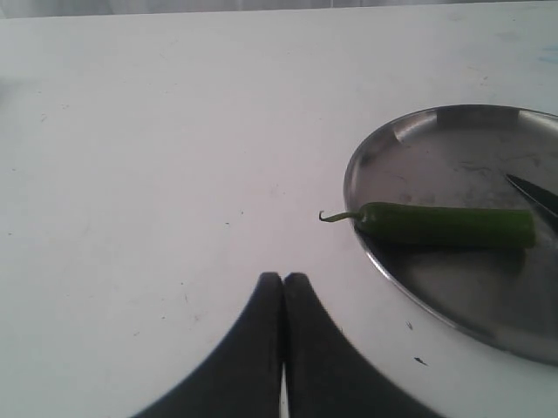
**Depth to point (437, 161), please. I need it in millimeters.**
365 mm

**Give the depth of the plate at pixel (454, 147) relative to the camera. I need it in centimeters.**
38.1 cm

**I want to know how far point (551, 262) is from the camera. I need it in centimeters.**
27.8 cm

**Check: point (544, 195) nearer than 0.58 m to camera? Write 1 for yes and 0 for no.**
1

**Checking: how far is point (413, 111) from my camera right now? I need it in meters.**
0.437 m

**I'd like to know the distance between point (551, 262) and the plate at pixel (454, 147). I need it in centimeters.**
13.4 cm

